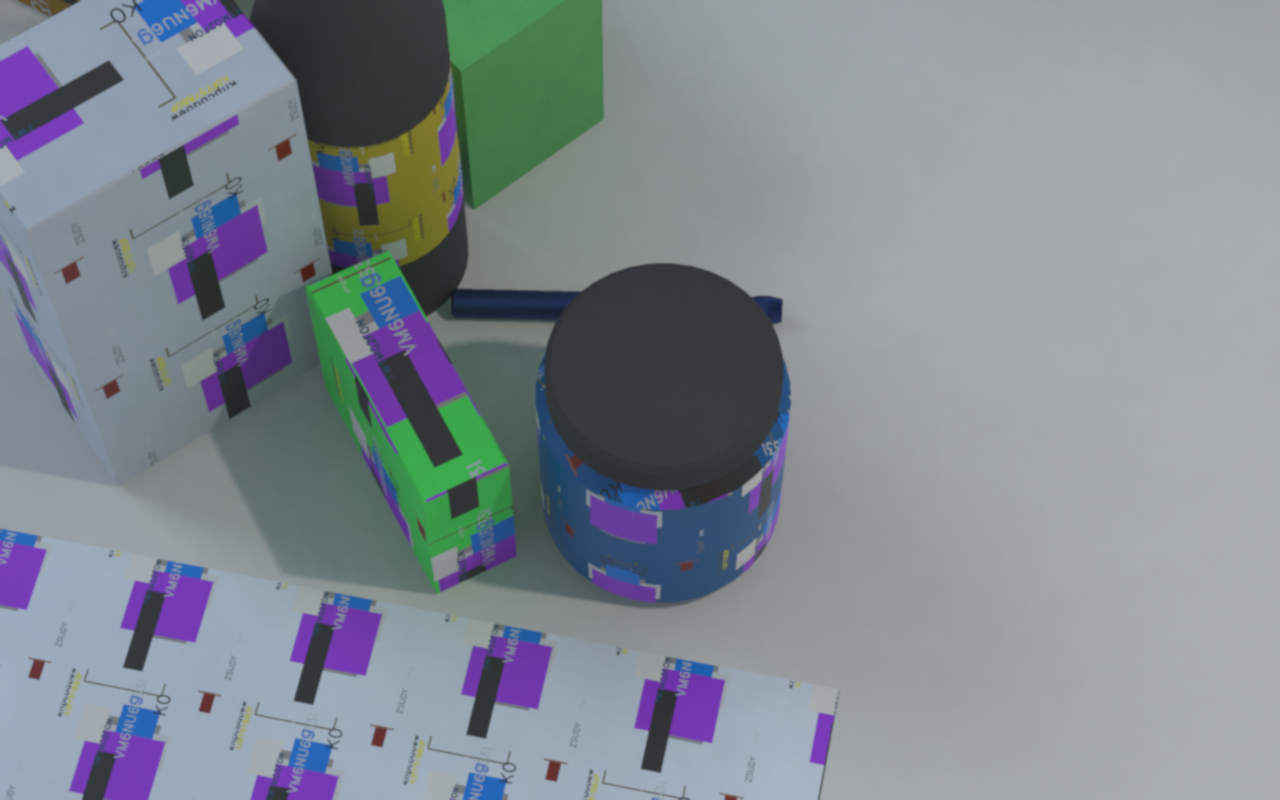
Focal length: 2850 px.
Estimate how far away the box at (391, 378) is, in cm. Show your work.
Physical size ≈ 10.9 cm
Edges: (335, 273), (492, 567)
Size in the image = √((492 - 335)² + (567 - 273)²) = 333 px
Distance = focal length × physical size / size in the image = 2850 × 10.9 / 333 = 93.3 cm
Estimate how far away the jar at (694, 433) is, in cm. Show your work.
Physical size ≈ 7.6 cm
Edges: (537, 433), (787, 433)
Size in the image = 787 - 537 = 250 px
Distance = focal length × physical size / size in the image = 2850 × 7.6 / 250 = 86.6 cm
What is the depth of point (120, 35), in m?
0.83
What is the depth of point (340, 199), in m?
0.90
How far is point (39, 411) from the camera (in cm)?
96.3
